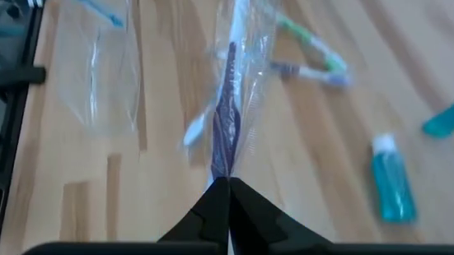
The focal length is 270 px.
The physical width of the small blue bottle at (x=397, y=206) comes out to 3 cm.
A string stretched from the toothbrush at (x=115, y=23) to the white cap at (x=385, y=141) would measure 38 cm.
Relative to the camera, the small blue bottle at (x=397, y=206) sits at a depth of 26 cm.
